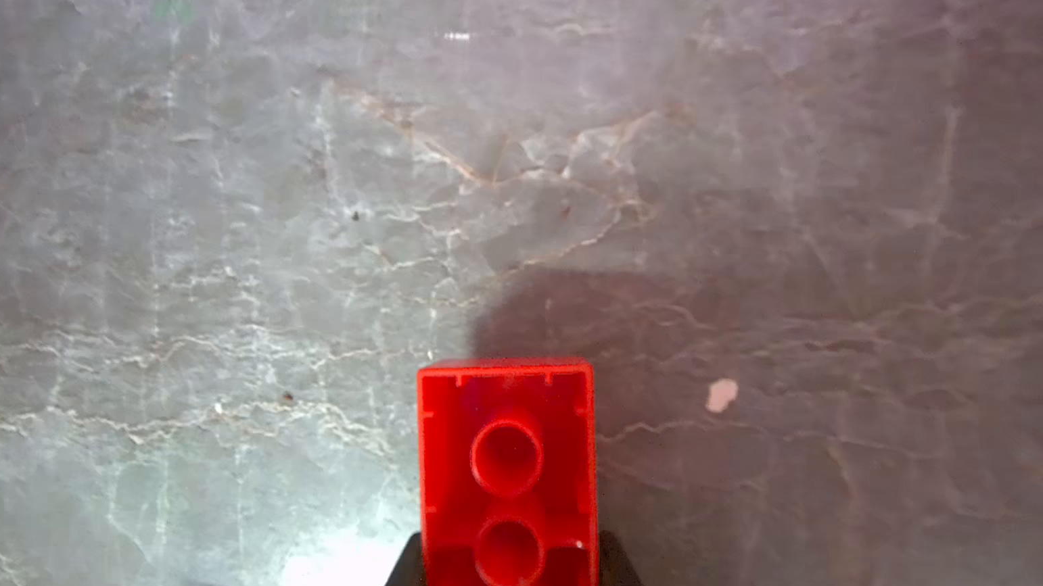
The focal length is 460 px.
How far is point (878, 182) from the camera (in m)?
0.09
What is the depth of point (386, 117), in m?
0.11
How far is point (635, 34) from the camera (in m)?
0.10
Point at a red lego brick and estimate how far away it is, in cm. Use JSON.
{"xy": [507, 470], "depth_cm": 8.0}
